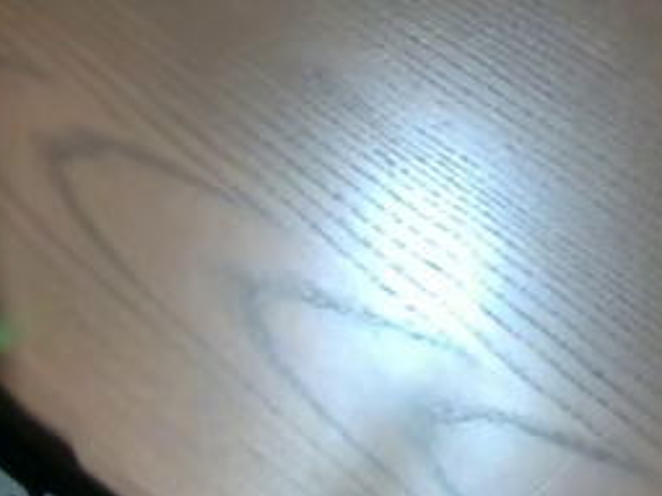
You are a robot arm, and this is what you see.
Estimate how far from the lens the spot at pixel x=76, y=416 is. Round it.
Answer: Estimated at 46 centimeters.
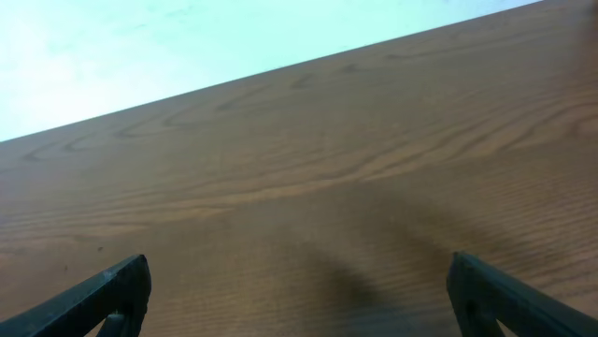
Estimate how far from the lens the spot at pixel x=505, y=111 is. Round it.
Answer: Estimated at 35 centimeters.
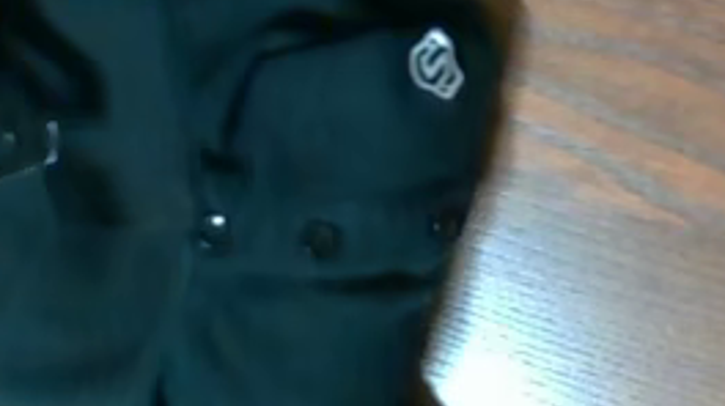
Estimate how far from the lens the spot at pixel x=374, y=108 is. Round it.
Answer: Estimated at 29 centimeters.
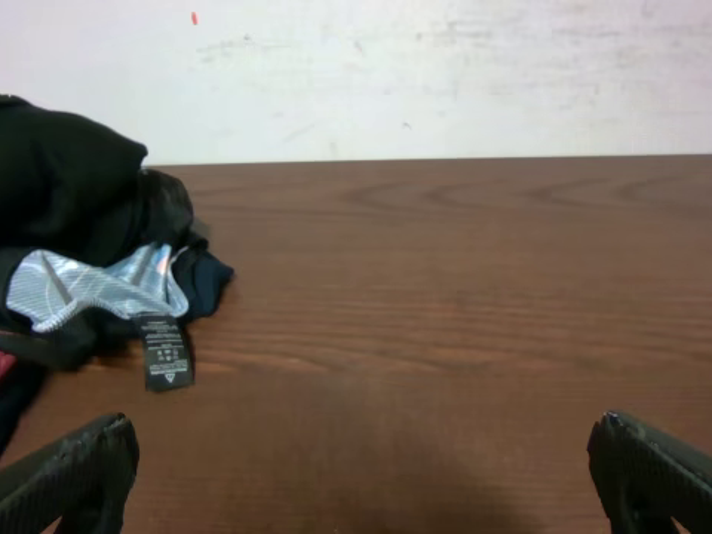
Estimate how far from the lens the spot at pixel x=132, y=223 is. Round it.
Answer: Estimated at 34 centimeters.
